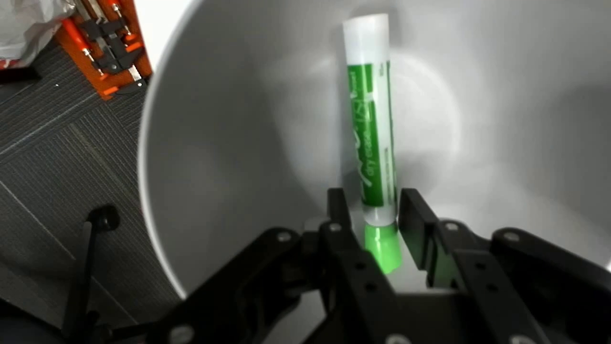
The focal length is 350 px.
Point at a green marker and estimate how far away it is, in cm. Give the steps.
Position in the image: (373, 143)
Edge pixels: (355, 144), (394, 143)
Apparent span = sqrt((394 - 355)**2 + (144 - 143)**2) = 39 px
Physical span ~ 1.7 cm
Depth = focal length * physical span / apparent span = 350 * 1.7 / 39 = 15.3 cm
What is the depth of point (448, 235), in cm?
12.2
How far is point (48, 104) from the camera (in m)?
0.857
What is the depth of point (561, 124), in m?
0.142
